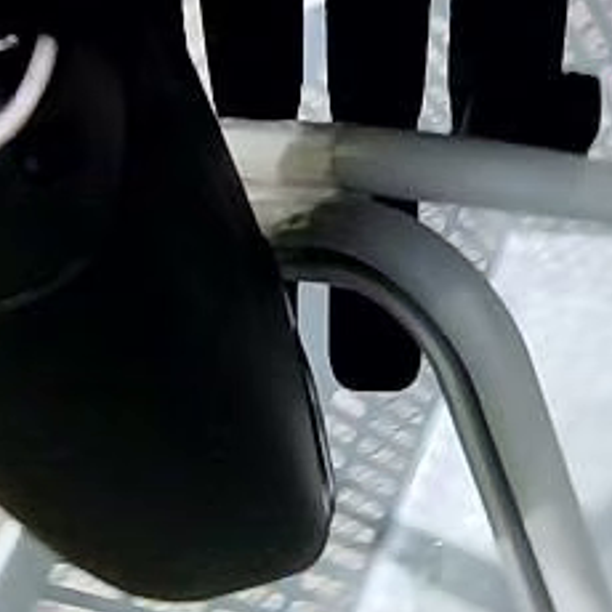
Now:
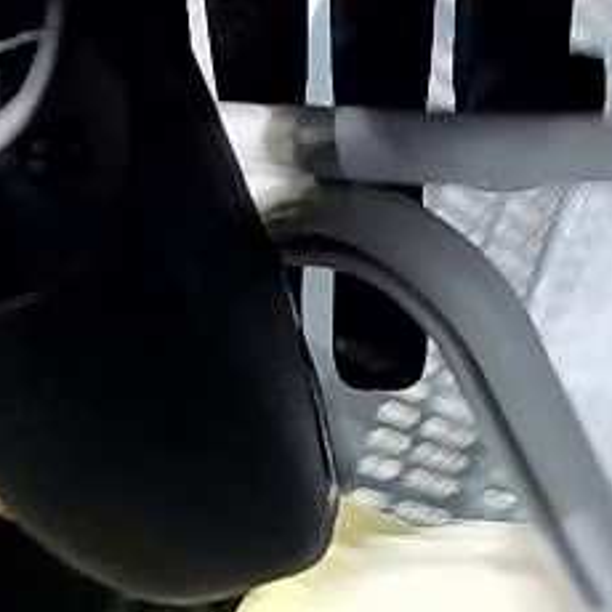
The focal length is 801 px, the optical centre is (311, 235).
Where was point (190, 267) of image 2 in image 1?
on the gripper
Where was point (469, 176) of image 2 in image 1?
moved
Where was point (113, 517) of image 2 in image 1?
on the gripper
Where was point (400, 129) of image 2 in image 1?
moved
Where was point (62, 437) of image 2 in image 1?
on the gripper
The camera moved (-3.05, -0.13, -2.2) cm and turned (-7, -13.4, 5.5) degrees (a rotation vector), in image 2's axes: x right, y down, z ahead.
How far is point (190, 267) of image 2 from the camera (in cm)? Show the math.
Match in image 1: it moves with the camera, so can't triangulate
Depth by eye ≈ 6.6 cm
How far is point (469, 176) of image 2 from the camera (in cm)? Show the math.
Match in image 1: it moved, so can't triangulate
Depth by eye ≈ 10.5 cm
